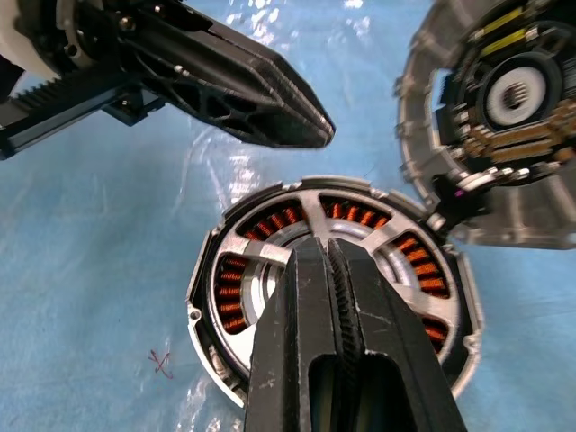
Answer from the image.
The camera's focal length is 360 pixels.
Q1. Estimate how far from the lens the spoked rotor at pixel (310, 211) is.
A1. 13.1 centimeters.

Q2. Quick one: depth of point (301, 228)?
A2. 13.1 centimeters.

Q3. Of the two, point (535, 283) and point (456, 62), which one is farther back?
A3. Point (535, 283).

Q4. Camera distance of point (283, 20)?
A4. 33.8 centimeters.

